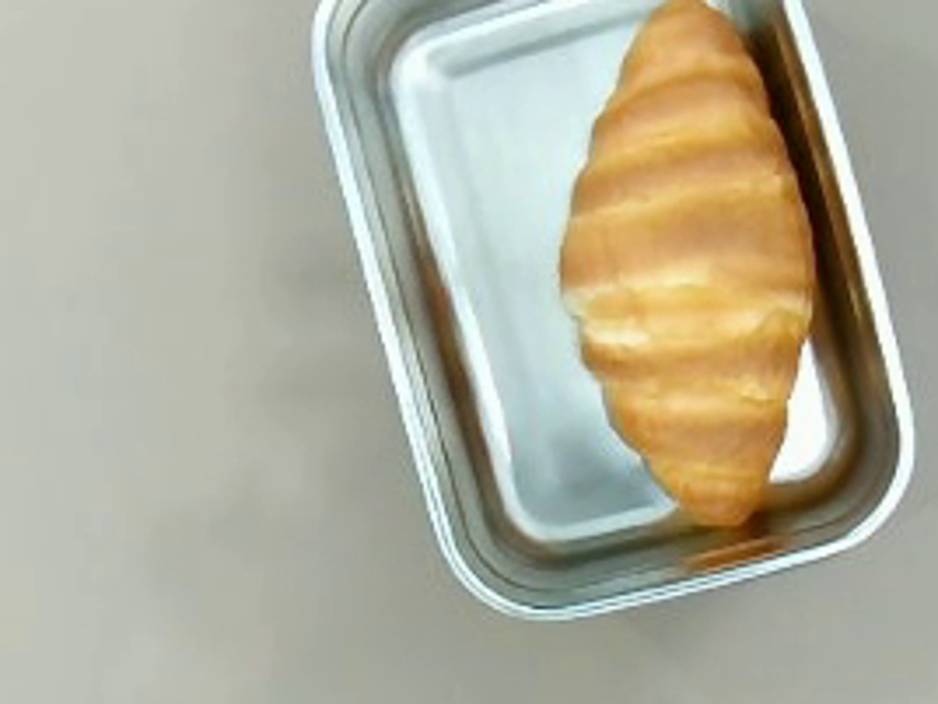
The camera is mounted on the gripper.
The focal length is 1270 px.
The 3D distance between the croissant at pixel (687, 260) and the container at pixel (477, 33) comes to 102 millimetres.
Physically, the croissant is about 146 millimetres in length.
